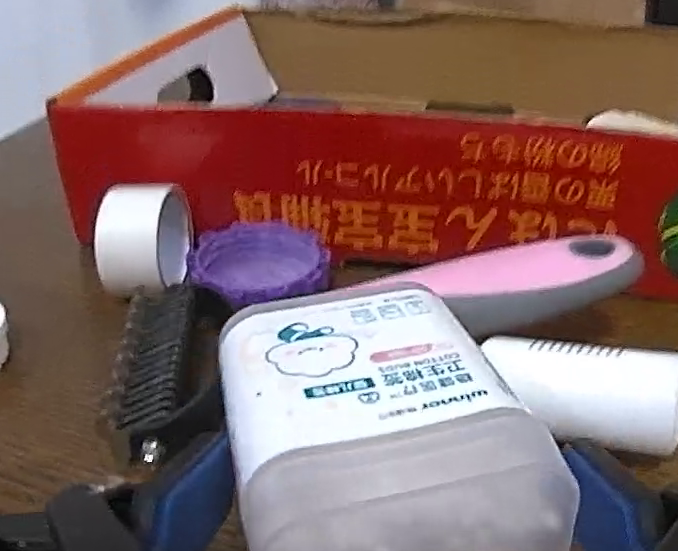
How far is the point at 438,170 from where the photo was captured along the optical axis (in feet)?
0.90

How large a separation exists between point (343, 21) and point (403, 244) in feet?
0.80

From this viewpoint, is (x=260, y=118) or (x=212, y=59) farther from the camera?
(x=212, y=59)

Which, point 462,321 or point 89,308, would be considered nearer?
point 462,321

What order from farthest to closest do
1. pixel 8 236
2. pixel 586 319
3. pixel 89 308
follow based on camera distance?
1. pixel 8 236
2. pixel 89 308
3. pixel 586 319

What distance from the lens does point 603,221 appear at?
0.27 meters

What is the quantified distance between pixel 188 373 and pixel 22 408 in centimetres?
6.7

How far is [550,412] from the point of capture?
19.1cm

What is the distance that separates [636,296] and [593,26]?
231 mm

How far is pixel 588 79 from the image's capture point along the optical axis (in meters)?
0.45

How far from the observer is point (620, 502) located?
3.92 inches

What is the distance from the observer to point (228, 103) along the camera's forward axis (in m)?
0.45

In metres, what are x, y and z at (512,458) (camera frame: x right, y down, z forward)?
(0.027, 0.029, 0.114)

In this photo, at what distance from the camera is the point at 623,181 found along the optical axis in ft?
0.84

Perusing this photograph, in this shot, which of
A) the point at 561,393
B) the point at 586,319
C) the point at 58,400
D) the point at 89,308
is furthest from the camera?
the point at 89,308

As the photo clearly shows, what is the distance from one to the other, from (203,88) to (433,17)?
0.16m

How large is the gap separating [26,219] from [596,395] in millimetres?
308

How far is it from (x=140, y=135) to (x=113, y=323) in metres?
0.08

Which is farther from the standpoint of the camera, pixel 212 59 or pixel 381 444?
pixel 212 59

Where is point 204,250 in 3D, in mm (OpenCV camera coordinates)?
(-52, -10, 283)

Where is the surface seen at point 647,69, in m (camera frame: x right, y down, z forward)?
(0.197, -0.134, 0.438)

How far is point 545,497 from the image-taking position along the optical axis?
11.2 cm

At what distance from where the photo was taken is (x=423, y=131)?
26.6cm
